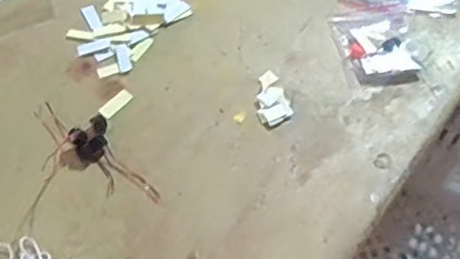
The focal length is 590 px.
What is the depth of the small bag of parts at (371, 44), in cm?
47.7
